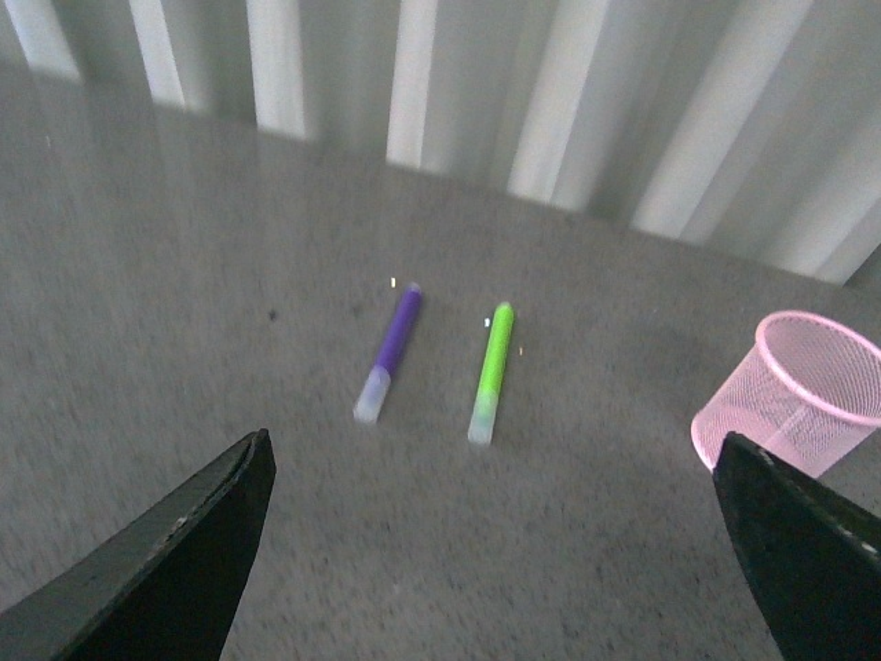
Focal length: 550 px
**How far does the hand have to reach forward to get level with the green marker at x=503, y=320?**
31cm

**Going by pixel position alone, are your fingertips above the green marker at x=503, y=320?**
no

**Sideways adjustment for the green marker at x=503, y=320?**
right: 4cm

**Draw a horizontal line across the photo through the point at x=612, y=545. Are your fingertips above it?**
yes

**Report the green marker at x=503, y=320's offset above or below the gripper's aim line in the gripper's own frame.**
down: 14cm

